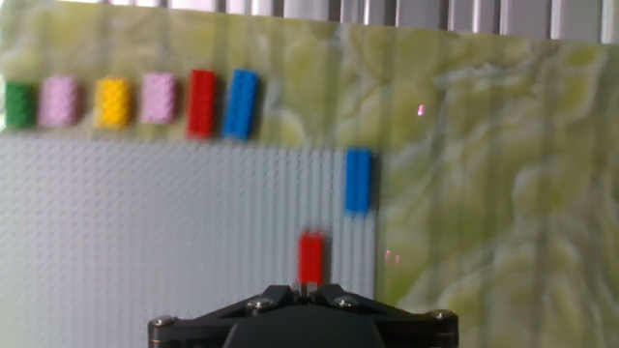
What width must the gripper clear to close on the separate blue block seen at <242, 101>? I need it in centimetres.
1.8
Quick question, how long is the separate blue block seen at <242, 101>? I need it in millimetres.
47
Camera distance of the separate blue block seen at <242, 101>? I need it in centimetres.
29.7
